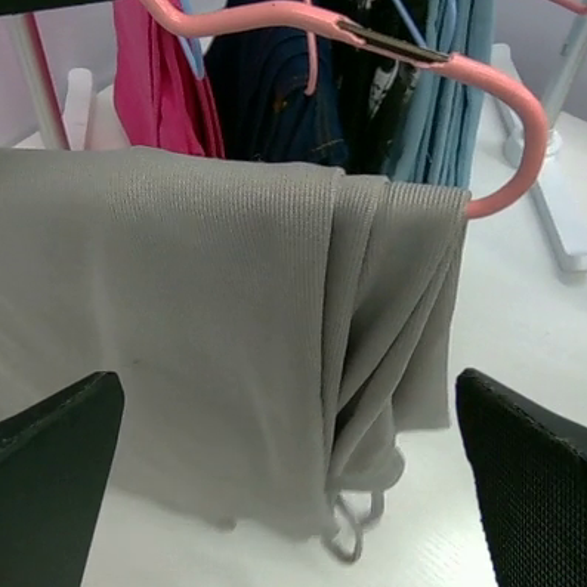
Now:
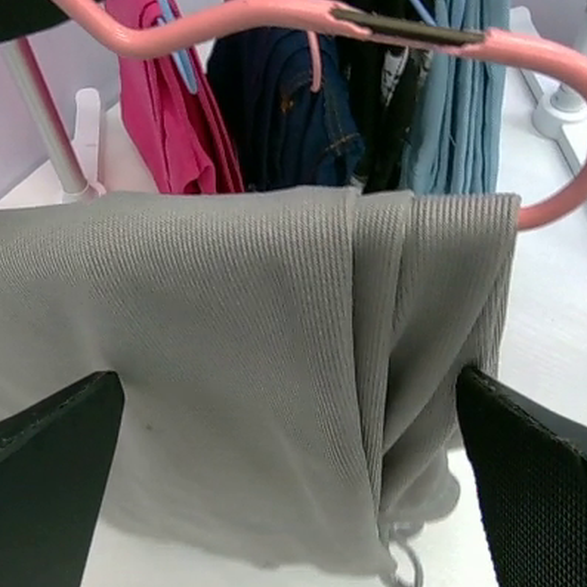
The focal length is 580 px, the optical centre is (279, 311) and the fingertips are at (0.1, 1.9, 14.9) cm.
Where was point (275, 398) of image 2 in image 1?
[251, 344]
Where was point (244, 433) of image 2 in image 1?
[220, 378]
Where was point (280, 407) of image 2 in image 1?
[254, 353]
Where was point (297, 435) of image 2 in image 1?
[266, 382]
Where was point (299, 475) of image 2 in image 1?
[263, 421]
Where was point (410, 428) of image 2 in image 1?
[361, 389]
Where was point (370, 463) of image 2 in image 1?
[325, 419]
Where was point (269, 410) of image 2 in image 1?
[245, 355]
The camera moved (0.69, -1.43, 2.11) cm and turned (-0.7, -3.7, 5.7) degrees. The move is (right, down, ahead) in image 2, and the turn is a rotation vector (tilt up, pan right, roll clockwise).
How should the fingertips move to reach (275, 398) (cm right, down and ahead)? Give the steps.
Same point in image 1: (251, 344)
Lens distortion: small
Corrected for the turn = (251, 344) rotated by (0.7, 3.7, -5.7) degrees = (291, 338)
Disparity in y = 338 - 398 = -60 px
Pixels from centre = 338 - 311 = 27 px
Depth = (focal length * move down - pixels from centre * move ahead) / disparity = (580 * (-1.43) - 27 * 2.11) / (-60) = (-829.4 - 56.97) / (-60) = -886.37 / (-60) = 14.8 cm
Right of the camera = (x - centre x) * depth / focal length = (275 - 279) * 14.8 / 580 = -0.1 cm
Down from the camera = (y - centre y) * depth / focal length = (398 - 311) * 14.8 / 580 = 2.2 cm
From the fingertips = (right, down, depth) - fingertips = (-0.1, 2.2, 14.8) - (0.1, 1.9, 14.9) = (-0.2, 0.3, -0.1) cm
Between the fingers? yes
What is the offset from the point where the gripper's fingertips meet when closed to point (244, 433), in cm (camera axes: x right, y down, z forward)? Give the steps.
Same point in image 1: (220, 378)
Lens distortion: small
Corrected for the turn = (220, 378) rotated by (0.7, 3.7, -5.7) degrees = (264, 374)
Disparity in y = 374 - 433 = -59 px
Pixels from centre = 374 - 311 = 63 px
Depth = (focal length * move down - pixels from centre * move ahead) / disparity = (580 * (-1.43) - 63 * 2.11) / (-59) = (-829.4 - 132.93) / (-59) = -962.33 / (-59) = 16.3 cm
Right of the camera = (x - centre x) * depth / focal length = (244 - 279) * 16.3 / 580 = -1.0 cm
Down from the camera = (y - centre y) * depth / focal length = (433 - 311) * 16.3 / 580 = 3.4 cm
From the fingertips = (right, down, depth) - fingertips = (-1.0, 3.4, 16.3) - (0.1, 1.9, 14.9) = (-1.1, 1.5, 1.4) cm
Between the fingers? no
